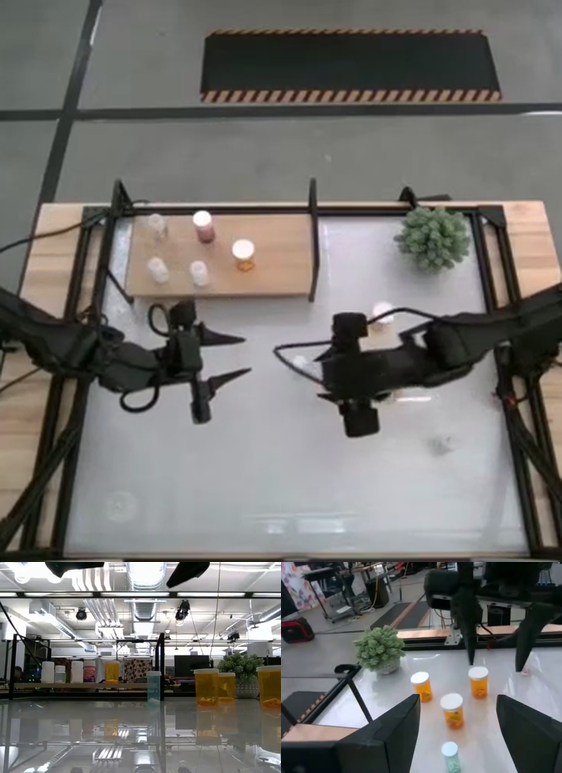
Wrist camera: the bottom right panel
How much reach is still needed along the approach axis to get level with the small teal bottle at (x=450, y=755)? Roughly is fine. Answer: I'd say 14 cm.
